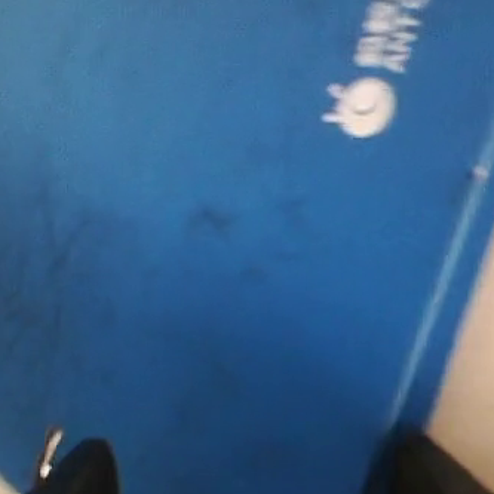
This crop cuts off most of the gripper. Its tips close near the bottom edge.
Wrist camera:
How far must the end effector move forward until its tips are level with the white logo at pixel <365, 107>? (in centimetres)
About 1.6 centimetres along the axis.
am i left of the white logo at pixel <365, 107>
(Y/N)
Y
